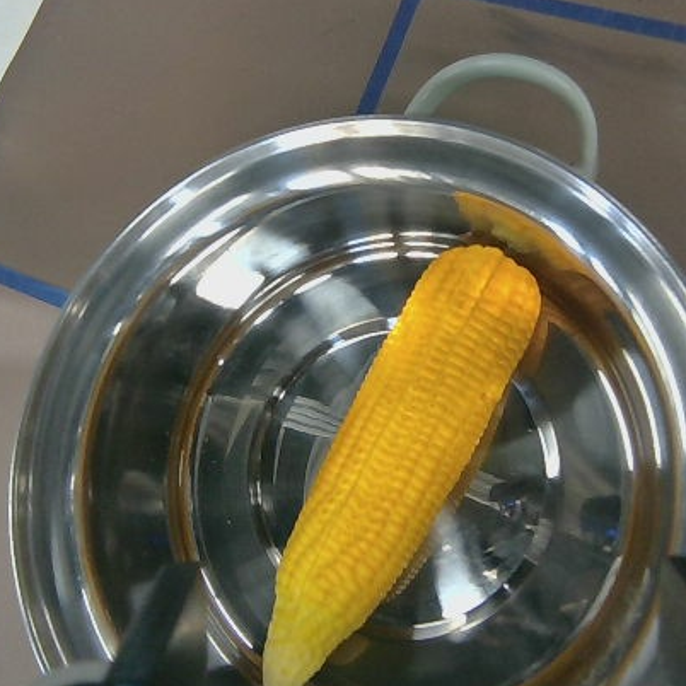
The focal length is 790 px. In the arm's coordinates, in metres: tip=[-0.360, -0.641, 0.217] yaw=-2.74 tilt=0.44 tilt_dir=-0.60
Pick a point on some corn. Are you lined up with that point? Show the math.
Corn: pixel (406, 439)
Going straight down, the gripper lands at: (500, 544)
Gap right in the picture ≈ -0.028 m
Gap up in the picture ≈ 0.038 m
Picture right, in the arm's axes = (cos(yaw), sin(yaw)) = (cos(-2.74), sin(-2.74)) = (-0.920, -0.391)
Picture up, in the arm's axes = (-sin(yaw), cos(yaw)) = (0.391, -0.920)
Move = gap right · picture right + gap up · picture up = -0.028 · (-0.920, -0.391) + 0.038 · (0.391, -0.920) = (0.041, -0.024) m
Target = tip + move = (-0.360, -0.641) + (0.041, -0.024) = (-0.319, -0.665) m
Distance to move = √(0.041² + (-0.024)²) = 0.048 m
Lined up (within 0.02 m)? 0.048 ≥ 0.02, so no
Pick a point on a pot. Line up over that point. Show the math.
Pot: pixel (207, 359)
Going straight down, the gripper lands at: (500, 544)
Gap right in the picture ≈ -0.119 m
Gap up in the picture ≈ 0.077 m
Picture right, in the arm's axes = (cos(yaw), sin(yaw)) = (cos(-2.74), sin(-2.74)) = (-0.920, -0.391)
Picture up, in the arm's axes = (-sin(yaw), cos(yaw)) = (0.391, -0.920)
Move = gap right · picture right + gap up · picture up = -0.119 · (-0.920, -0.391) + 0.077 · (0.391, -0.920) = (0.140, -0.024) m
Target = tip + move = (-0.360, -0.641) + (0.140, -0.024) = (-0.220, -0.665) m
Distance to move = √(0.140² + (-0.024)²) = 0.142 m
Lined up before the move (within 0.02 m)? 0.142 ≥ 0.02, so no
